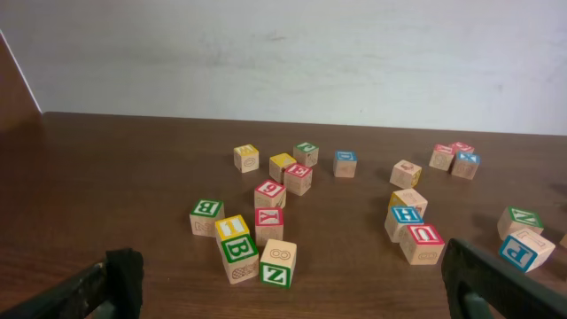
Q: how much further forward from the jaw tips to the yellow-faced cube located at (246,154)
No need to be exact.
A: 33 cm
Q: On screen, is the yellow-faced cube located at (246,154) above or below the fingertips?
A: Above
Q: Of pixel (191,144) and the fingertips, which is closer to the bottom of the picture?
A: The fingertips
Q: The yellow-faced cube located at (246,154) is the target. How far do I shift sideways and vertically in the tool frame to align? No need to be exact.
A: Left by 6 cm, then down by 11 cm
